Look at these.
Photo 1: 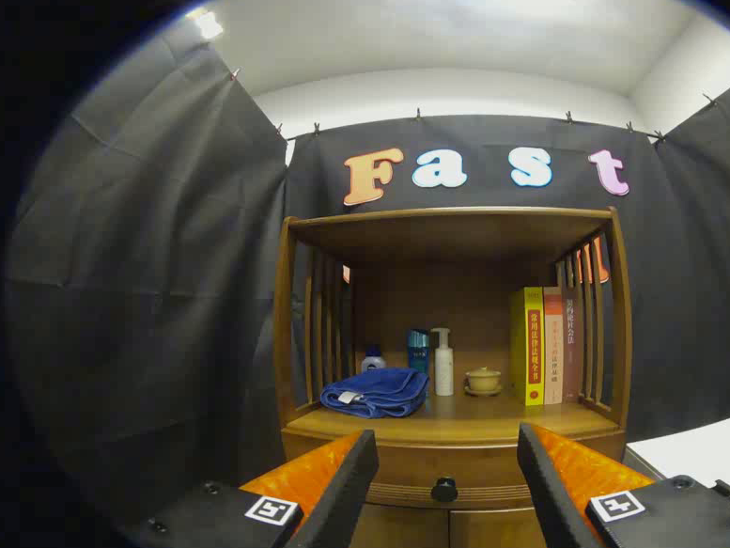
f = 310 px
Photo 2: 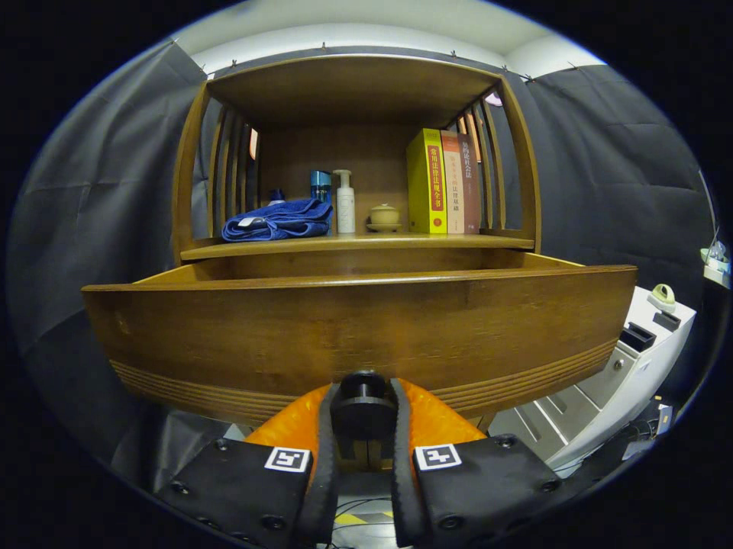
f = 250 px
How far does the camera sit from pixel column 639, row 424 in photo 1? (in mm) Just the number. 773
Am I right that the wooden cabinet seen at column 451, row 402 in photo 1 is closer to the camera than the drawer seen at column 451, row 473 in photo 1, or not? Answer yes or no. No
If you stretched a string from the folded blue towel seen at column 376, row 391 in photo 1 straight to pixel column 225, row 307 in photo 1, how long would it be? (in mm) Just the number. 730
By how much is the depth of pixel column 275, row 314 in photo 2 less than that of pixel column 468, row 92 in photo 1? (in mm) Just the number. 1630
